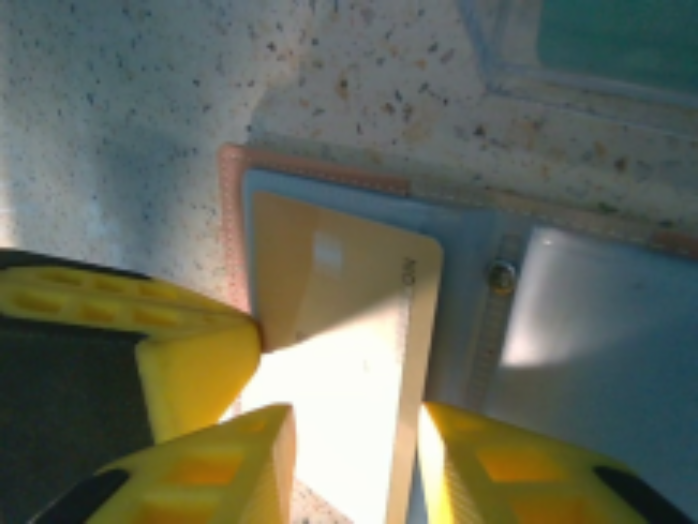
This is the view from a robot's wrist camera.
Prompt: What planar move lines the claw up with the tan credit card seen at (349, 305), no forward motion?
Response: 0.2 centimetres to the left, 2.0 centimetres up

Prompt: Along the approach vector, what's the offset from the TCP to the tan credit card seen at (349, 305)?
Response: 1.7 centimetres

